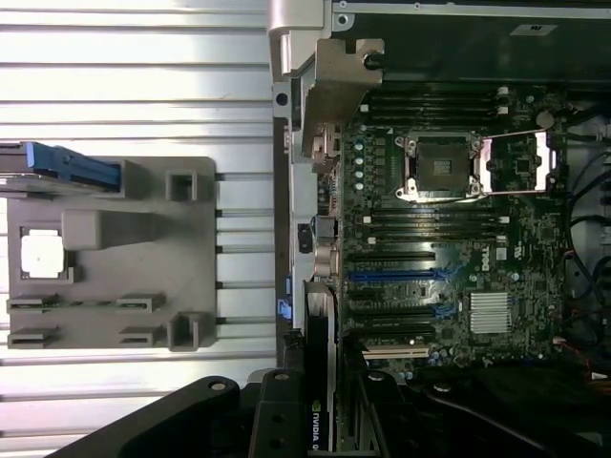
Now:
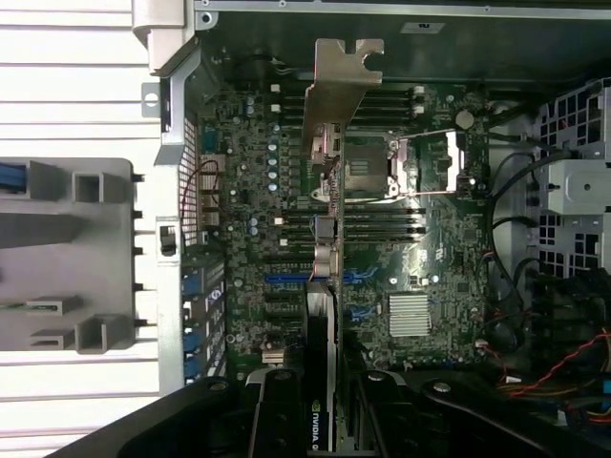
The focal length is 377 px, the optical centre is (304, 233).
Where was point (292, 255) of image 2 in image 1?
[376, 253]
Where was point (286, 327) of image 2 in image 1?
[369, 325]
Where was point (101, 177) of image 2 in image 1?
[194, 176]
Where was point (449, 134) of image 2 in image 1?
[538, 134]
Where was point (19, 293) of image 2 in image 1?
[105, 291]
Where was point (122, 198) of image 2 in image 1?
[207, 197]
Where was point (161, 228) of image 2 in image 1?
[298, 226]
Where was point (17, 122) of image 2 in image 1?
[103, 122]
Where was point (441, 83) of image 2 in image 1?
[521, 84]
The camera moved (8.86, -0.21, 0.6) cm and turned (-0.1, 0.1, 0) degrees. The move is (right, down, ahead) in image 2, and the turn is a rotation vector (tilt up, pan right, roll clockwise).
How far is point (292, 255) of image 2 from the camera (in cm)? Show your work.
In image 1: (376, 253)
Lens distortion: small
With the camera's turn undone = (376, 253) rotated by (0.1, -0.1, 0) degrees = (375, 252)
Parallax in x = 375 - 292 = 83 px
Pixels from centre = 375 - 304 = 71 px
Depth = (focal length * move right - pixels from centre * move ahead) / parallax = (377 * 8.86 - 71 * 0.6) / 83 = (3340.22 - 42.6) / 83 = 3297.62 / 83 = 39.7 cm
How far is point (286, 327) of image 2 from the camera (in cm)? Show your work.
In image 1: (369, 325)
Lens distortion: small
With the camera's turn undone = (369, 325) rotated by (0.1, -0.1, 0) degrees = (368, 324)
Parallax in x = 368 - 286 = 82 px
Pixels from centre = 368 - 304 = 64 px
Depth = (focal length * move right - pixels from centre * move ahead) / parallax = (377 * 8.86 - 64 * 0.6) / 82 = (3340.22 - 38.4) / 82 = 3301.82 / 82 = 40.3 cm
